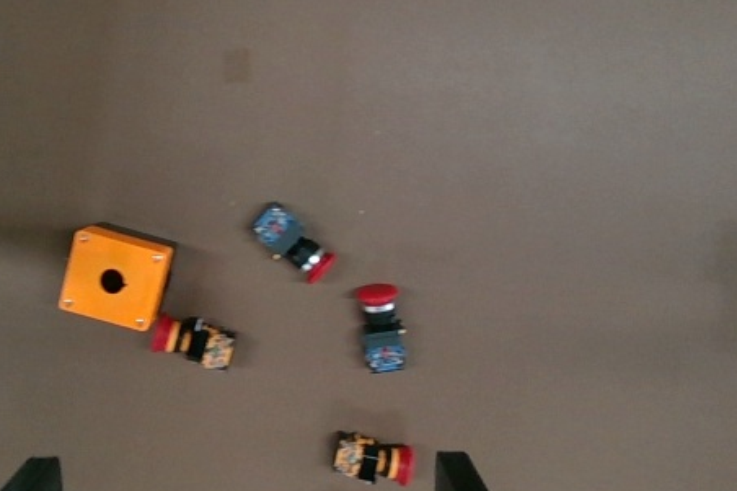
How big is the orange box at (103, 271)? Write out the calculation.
True size ~ 8.3 cm
Edge pixels: (70, 262), (164, 289)
Size in pixels = sqrt((164 - 70)**2 + (289 - 262)**2) = 98 px
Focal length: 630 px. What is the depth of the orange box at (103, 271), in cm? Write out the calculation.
Depth = focal length * true size / size in pixels = 630 * 8.3 / 98 = 53.4 cm
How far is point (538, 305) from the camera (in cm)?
60.4
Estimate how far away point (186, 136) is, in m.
0.58
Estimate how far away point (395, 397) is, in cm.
61.5
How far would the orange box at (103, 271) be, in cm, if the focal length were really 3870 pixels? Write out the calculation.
Depth = focal length * true size / size in pixels = 3870 * 8.3 / 98 = 327.8 cm
